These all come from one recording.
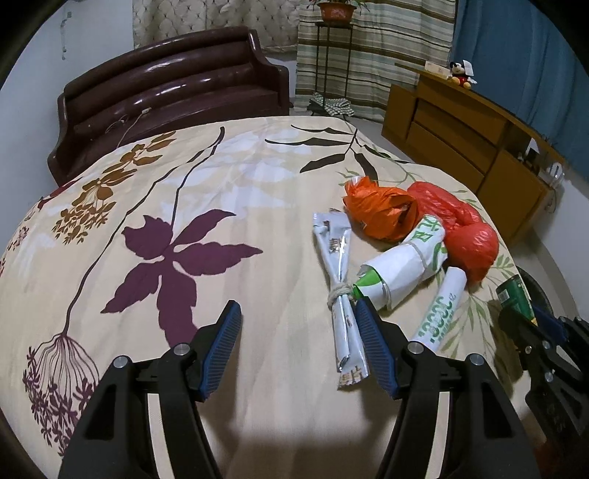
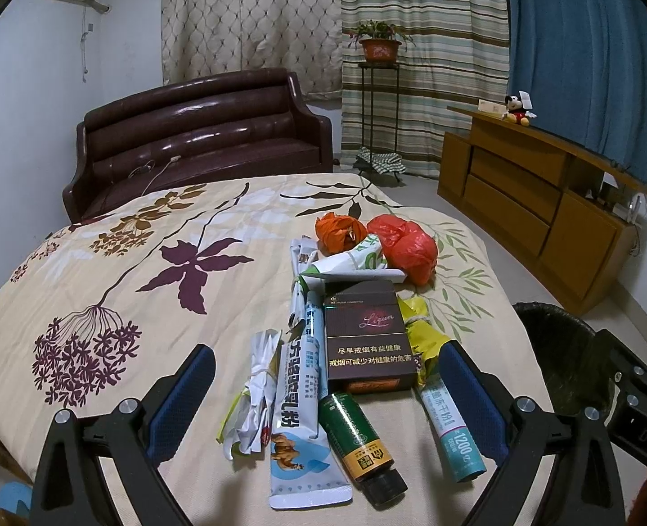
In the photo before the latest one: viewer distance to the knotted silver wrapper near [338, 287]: 5.0 inches
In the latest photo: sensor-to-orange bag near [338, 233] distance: 10.6 inches
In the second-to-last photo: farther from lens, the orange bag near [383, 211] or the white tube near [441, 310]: the orange bag
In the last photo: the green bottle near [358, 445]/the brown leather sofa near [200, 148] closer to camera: the green bottle
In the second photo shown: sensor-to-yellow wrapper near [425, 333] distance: 6.8 inches
